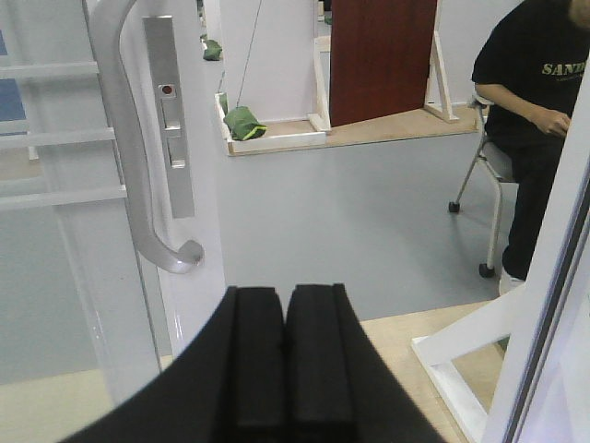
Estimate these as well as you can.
What's farther from the viewpoint: the spot at pixel (351,180) or the spot at pixel (336,141)? The spot at pixel (336,141).
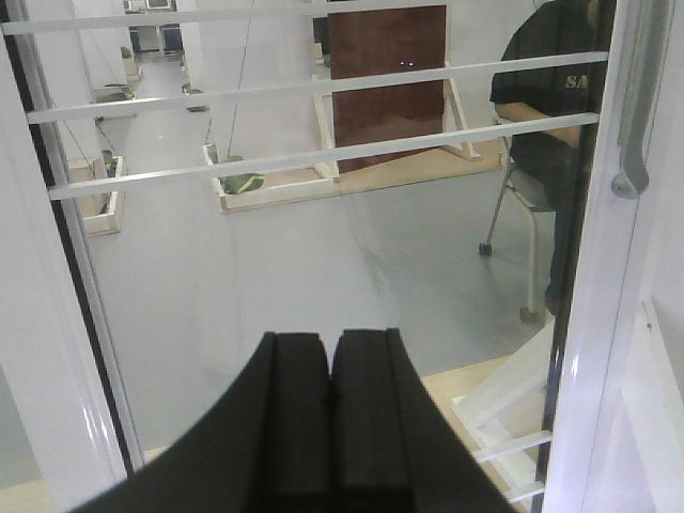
What's farther from the viewpoint: the spot at pixel (255,485) or the spot at pixel (28,338)? The spot at pixel (28,338).
